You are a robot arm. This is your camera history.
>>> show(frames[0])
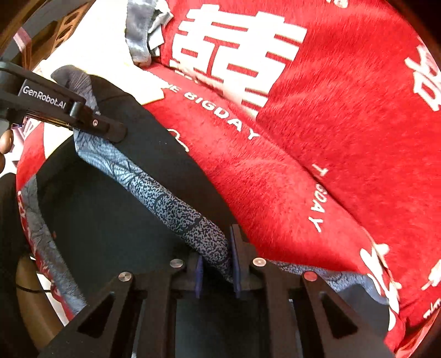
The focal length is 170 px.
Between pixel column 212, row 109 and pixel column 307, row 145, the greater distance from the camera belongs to pixel column 212, row 109.
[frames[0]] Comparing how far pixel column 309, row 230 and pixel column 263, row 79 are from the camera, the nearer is pixel column 309, row 230.
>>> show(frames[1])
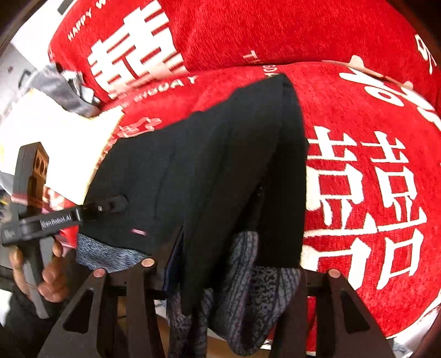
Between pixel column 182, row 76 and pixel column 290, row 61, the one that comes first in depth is pixel column 290, row 61.
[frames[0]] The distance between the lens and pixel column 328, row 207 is twelve inches.
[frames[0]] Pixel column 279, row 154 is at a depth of fourteen inches.
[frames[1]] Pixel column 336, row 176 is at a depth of six inches.
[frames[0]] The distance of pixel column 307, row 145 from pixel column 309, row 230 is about seven inches.
